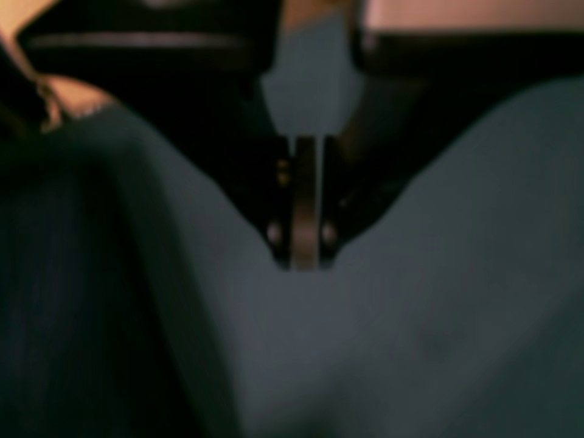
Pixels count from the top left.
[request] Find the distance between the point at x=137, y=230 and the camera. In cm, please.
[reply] about 13.6 cm
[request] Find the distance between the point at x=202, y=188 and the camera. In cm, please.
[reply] about 14.3 cm
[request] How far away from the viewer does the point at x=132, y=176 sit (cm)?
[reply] about 14.0 cm
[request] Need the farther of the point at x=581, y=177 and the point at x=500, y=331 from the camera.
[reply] the point at x=581, y=177
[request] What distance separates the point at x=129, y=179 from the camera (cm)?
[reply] about 13.9 cm
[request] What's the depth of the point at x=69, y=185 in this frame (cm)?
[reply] about 13.5 cm
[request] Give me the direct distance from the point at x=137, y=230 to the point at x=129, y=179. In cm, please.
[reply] about 2.2 cm
